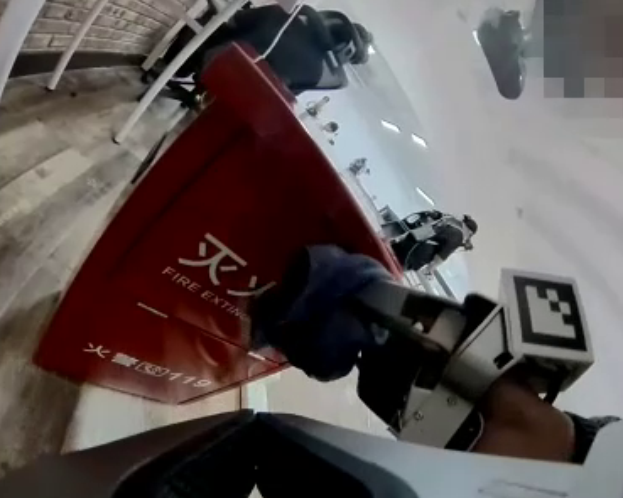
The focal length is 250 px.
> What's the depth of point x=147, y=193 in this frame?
14.9 cm
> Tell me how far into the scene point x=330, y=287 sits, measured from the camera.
19.4 cm
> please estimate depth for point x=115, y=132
79.5 cm
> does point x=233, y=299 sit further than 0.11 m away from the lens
Yes
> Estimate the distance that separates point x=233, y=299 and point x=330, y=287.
10.2 cm
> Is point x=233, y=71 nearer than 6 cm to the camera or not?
No
